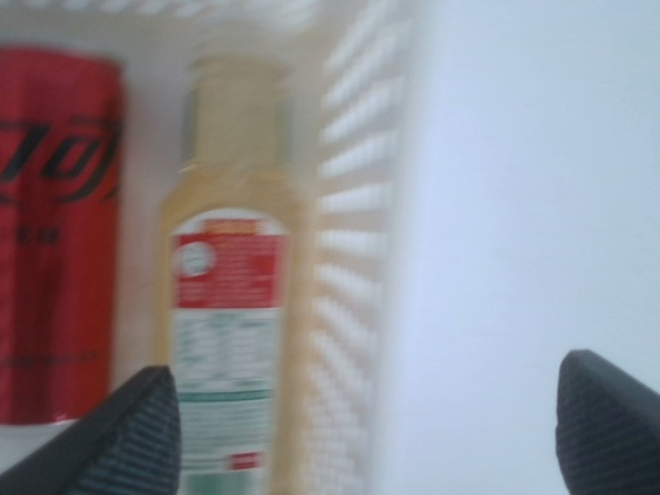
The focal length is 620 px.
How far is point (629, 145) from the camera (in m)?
0.320
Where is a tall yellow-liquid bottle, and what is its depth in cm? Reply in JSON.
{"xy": [231, 226], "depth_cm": 23.1}
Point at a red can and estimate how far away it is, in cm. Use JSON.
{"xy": [47, 91], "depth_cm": 22.4}
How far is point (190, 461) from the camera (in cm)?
22.7
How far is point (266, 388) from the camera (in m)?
0.235
